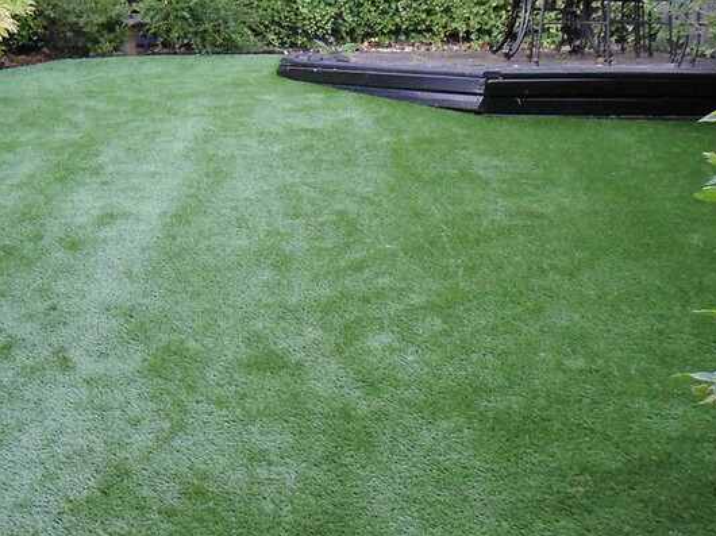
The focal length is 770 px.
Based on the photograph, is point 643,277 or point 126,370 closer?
point 126,370

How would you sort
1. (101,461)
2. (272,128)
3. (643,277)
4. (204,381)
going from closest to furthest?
(101,461), (204,381), (643,277), (272,128)

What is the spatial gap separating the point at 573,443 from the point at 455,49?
261 inches

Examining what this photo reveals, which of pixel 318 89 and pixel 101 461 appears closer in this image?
pixel 101 461

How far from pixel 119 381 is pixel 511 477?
4.35 ft

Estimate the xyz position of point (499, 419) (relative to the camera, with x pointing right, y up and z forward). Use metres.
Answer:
(0.44, -0.48, 2.43)

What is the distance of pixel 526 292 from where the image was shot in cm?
322

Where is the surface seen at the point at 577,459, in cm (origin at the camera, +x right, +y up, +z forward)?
(63, -55, 224)

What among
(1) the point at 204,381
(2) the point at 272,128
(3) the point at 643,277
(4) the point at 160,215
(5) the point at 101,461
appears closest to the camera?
(5) the point at 101,461

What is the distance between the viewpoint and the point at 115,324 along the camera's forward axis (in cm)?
294

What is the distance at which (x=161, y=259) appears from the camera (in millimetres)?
3476

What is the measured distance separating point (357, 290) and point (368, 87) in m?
3.36

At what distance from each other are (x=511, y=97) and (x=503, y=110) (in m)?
0.10

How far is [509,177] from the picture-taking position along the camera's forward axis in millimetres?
4472

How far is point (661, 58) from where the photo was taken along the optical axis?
646 cm

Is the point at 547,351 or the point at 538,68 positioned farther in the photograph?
the point at 538,68

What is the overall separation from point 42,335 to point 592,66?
4.41 m

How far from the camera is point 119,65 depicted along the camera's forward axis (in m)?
7.50

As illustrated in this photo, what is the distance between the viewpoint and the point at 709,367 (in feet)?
8.82

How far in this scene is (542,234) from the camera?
12.3 ft

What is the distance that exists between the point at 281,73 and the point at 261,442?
504cm

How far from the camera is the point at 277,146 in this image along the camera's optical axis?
4962 millimetres

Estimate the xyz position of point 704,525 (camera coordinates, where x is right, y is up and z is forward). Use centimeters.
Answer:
(89, -67, 201)
